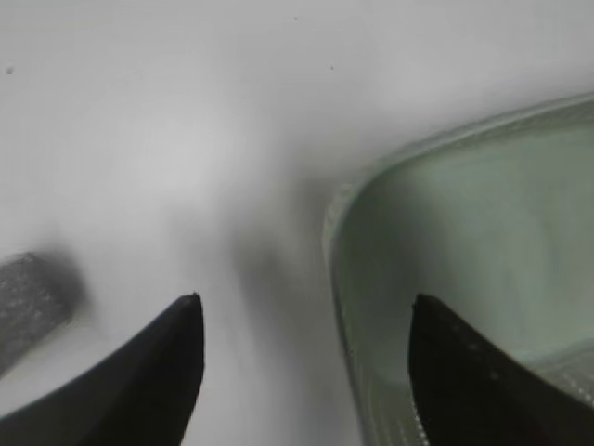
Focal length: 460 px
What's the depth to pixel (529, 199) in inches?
From where the picture was taken, pixel (529, 199) is about 9.8 inches away.
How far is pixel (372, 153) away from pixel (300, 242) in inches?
The Euclidean distance from pixel (372, 153) to pixel (300, 242) measures 2.5 inches.
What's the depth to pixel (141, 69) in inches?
Measured from the camera, pixel (141, 69) is 9.2 inches away.
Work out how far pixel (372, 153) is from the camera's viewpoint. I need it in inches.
Pixel (372, 153) lies at roughly 9.7 inches from the camera.
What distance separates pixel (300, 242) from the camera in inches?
Looking through the camera, pixel (300, 242) is about 9.8 inches away.
